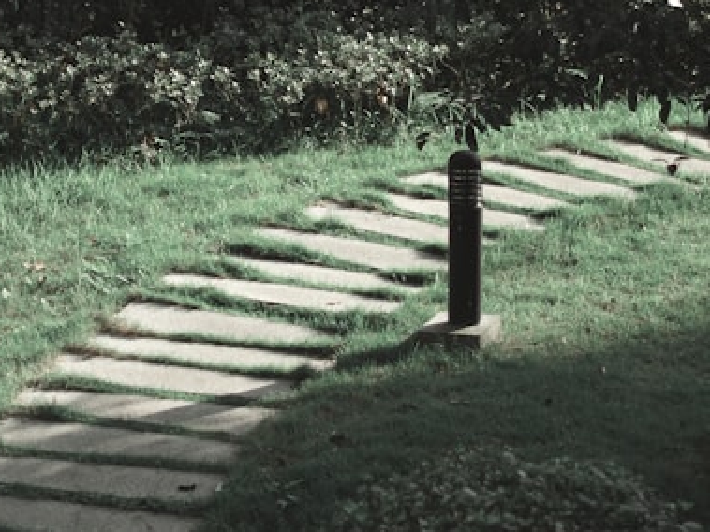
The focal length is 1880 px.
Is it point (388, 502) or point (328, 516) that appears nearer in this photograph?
point (388, 502)

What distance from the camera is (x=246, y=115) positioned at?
12853 mm

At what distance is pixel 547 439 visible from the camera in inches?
306

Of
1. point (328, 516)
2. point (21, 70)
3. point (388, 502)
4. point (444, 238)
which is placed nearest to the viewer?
point (388, 502)

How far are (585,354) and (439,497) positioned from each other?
4.09 metres

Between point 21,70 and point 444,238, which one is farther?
point 21,70

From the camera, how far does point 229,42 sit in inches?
536

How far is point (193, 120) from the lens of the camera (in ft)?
41.5

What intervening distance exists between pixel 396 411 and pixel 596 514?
3.29m

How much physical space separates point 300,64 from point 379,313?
4.20 meters

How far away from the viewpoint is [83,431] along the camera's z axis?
8.02 meters

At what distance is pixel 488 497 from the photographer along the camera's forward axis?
15.9ft

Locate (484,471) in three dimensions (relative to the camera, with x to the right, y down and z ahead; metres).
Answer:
(0.35, 0.55, 5.11)

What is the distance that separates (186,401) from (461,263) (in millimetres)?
1467

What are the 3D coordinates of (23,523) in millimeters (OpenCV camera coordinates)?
(-1270, 988, 7133)

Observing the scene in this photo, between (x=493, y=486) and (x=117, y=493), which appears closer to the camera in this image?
(x=493, y=486)

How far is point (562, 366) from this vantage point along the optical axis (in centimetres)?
870

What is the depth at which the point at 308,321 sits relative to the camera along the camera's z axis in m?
9.34

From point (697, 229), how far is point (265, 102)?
333 cm

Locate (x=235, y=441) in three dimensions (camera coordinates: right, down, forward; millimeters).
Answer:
(-507, 741, 7925)

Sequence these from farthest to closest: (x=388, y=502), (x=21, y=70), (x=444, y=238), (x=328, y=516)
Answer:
(x=21, y=70) > (x=444, y=238) > (x=328, y=516) > (x=388, y=502)

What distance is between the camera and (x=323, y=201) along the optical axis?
442 inches

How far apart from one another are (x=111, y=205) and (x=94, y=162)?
3.97ft
